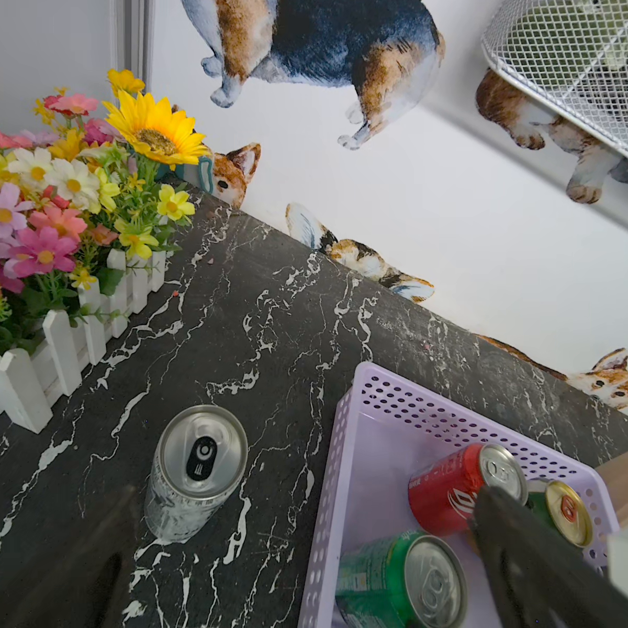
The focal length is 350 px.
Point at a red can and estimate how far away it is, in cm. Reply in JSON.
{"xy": [445, 487], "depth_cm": 35.5}
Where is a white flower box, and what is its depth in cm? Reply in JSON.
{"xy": [16, 382], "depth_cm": 24.7}
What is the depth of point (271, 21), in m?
0.433
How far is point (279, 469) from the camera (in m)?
0.372
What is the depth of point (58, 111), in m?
0.289
